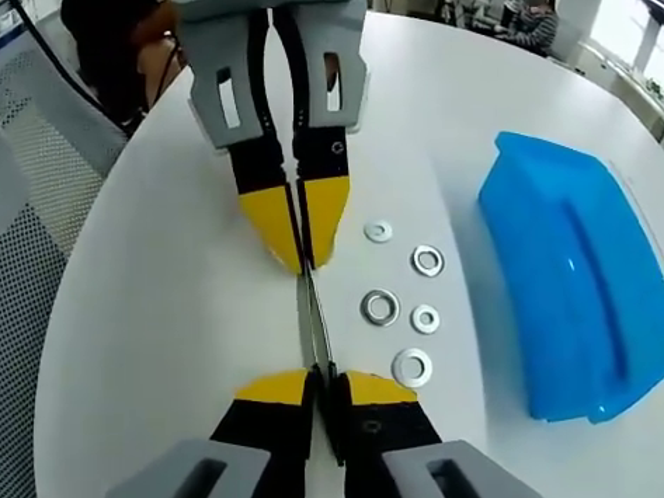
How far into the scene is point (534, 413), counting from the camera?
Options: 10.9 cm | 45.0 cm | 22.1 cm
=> 10.9 cm
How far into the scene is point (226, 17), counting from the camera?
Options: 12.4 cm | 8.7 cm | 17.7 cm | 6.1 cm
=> 8.7 cm
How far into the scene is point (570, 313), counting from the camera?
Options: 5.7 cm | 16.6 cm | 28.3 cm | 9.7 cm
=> 9.7 cm
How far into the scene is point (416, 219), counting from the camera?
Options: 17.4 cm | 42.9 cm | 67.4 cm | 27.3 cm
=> 17.4 cm
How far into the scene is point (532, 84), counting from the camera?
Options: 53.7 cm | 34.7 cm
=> 34.7 cm
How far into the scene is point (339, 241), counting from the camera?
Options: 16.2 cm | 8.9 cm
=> 16.2 cm
